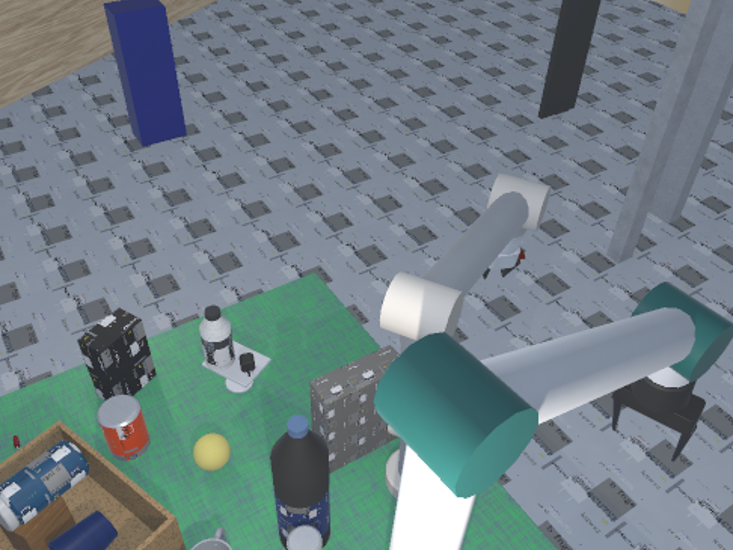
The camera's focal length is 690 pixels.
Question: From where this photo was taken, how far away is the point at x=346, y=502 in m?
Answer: 1.25

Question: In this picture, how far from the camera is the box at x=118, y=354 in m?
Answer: 1.32

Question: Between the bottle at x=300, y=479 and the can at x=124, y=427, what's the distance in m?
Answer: 0.40

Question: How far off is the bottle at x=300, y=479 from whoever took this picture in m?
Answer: 1.01

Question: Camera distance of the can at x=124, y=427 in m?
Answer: 1.23

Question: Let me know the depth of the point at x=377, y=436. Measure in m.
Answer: 1.30

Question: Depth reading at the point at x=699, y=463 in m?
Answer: 2.11

